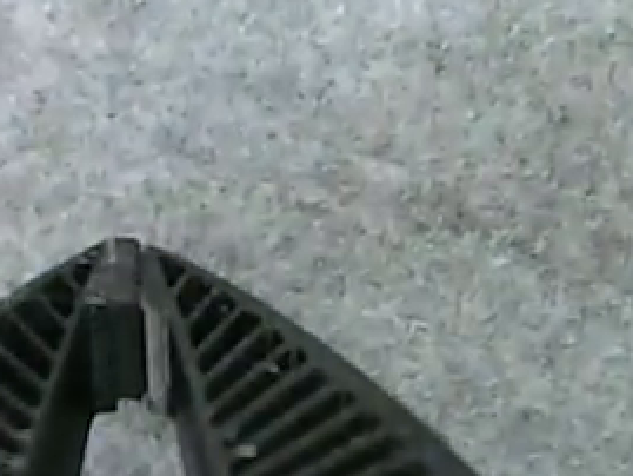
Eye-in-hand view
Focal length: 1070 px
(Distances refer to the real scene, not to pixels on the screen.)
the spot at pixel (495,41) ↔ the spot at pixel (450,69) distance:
0.7 centimetres.
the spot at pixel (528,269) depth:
14.9 centimetres.
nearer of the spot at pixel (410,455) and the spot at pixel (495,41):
The spot at pixel (410,455).
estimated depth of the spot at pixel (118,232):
13.6 centimetres.
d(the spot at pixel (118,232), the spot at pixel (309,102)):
3.0 centimetres.
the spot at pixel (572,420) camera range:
15.3 centimetres.
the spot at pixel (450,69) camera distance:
14.2 centimetres.
